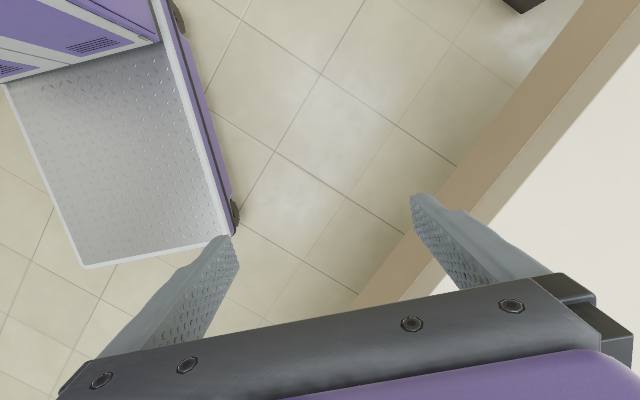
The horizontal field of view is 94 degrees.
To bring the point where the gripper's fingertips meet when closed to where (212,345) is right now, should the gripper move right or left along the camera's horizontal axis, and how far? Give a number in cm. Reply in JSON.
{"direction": "left", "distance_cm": 2.7}

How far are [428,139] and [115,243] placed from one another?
1.077 metres

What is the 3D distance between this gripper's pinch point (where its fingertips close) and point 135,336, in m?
0.108

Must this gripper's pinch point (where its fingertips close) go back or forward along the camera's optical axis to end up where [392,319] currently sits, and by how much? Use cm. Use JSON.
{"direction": "back", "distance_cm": 11.8}

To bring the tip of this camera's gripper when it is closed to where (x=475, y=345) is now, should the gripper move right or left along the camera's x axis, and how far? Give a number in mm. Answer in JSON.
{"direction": "right", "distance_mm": 28}

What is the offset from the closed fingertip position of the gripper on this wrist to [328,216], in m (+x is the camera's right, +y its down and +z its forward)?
(0.030, 0.040, 0.920)

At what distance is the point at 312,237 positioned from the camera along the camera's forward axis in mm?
1127

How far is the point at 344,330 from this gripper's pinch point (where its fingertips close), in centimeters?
11.8

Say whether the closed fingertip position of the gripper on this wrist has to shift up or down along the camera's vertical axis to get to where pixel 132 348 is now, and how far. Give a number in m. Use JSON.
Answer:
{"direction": "down", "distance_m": 0.027}

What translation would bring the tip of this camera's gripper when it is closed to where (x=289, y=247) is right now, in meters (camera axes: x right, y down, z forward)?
(-0.116, 0.160, 0.956)

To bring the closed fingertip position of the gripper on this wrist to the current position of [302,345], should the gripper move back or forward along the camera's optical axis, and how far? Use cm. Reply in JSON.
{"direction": "back", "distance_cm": 11.9}

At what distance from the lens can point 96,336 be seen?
4.171ft

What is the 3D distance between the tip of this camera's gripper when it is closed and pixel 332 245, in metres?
0.960

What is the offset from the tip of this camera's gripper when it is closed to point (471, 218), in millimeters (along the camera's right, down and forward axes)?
(64, -12, -55)

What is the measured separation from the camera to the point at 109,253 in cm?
96.4

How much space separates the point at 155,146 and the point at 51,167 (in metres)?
0.333

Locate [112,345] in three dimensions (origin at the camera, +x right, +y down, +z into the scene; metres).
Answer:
(-0.068, 0.048, 0.099)

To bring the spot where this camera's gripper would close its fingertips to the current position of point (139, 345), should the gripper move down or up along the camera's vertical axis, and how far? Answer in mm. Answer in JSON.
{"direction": "down", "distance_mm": 27}

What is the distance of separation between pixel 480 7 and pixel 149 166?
1.113 meters

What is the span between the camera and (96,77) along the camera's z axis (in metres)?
0.835
